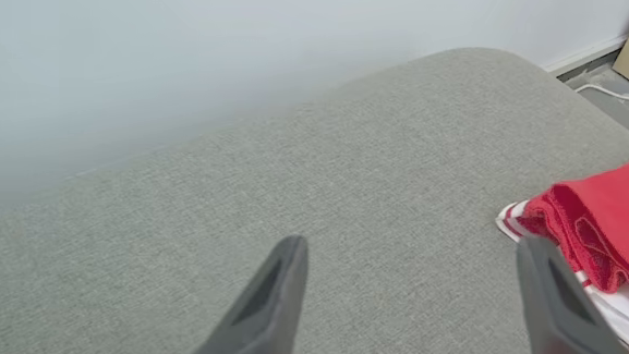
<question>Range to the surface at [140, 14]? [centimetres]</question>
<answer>~44.3 cm</answer>
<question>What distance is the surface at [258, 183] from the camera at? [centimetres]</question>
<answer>~33.9 cm</answer>
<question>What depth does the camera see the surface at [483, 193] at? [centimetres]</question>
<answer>~34.5 cm</answer>
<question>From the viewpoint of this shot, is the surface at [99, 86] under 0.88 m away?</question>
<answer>Yes</answer>
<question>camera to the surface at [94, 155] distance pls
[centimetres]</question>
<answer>~50.2 cm</answer>
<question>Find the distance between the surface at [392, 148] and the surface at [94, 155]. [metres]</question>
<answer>~0.277 m</answer>
